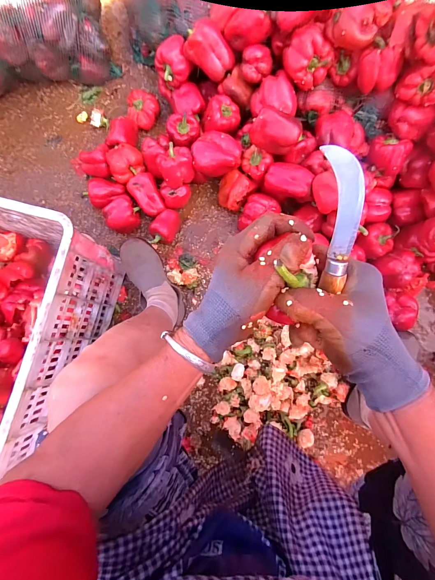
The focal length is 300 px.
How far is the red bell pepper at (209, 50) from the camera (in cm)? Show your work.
Endpoints: (191, 31), (232, 68)
True size: about 12.9 cm
Size in the image = sqrt((232 - 191)^2 + (68 - 31)^2) = 55 px
Depth = focal length * true size / size in the image = 300 * 12.9 / 55 = 70.4 cm
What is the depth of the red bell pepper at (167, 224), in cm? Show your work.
Endpoints: (177, 211), (159, 239)
True size: about 8.7 cm
Size in the image = sqrt((177 - 159)^2 + (239 - 211)^2) = 33 px
Depth = focal length * true size / size in the image = 300 * 8.7 / 33 = 79.1 cm
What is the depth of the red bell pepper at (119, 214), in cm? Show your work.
Endpoints: (111, 200), (135, 230)
True size: about 10.0 cm
Size in the image = sqrt((135 - 111)^2 + (230 - 200)^2) = 38 px
Depth = focal length * true size / size in the image = 300 * 10.0 / 38 = 78.9 cm
